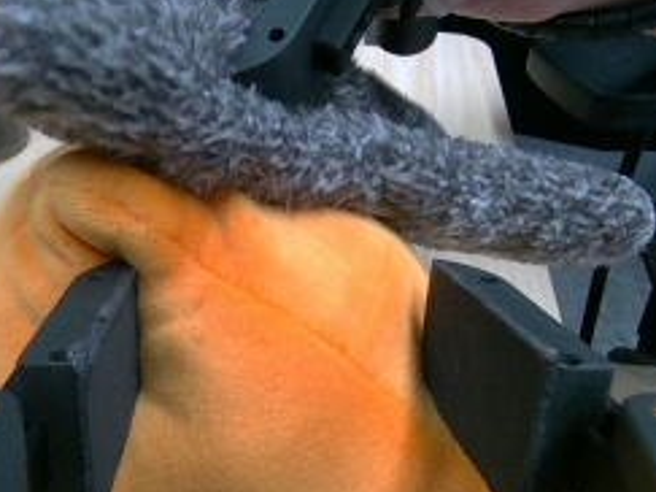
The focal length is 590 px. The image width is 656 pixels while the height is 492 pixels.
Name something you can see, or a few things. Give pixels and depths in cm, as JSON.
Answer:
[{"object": "orange plush cloth", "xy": [268, 398], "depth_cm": 10.0}]

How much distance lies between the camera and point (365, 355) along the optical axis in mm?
103

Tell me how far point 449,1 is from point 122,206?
0.093 m

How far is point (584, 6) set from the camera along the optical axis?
241 mm

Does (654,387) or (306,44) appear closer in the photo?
(306,44)

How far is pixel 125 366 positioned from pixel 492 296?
5.4 centimetres

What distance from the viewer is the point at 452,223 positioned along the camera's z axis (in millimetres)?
132

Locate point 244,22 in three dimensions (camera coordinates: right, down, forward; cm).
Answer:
(-1.5, -3.9, 10.1)

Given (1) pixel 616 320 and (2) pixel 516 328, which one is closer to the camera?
(2) pixel 516 328

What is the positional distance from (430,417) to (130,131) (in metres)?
0.066

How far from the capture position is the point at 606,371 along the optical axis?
0.074m

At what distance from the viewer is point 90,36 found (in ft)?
0.268

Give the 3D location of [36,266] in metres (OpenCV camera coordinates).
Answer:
(-0.048, 0.003, 0.090)

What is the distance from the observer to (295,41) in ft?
0.334

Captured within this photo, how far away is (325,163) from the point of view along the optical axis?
108mm

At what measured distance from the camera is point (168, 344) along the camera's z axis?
0.085 meters

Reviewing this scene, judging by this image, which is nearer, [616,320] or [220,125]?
[220,125]

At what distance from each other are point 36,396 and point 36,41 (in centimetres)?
5.1
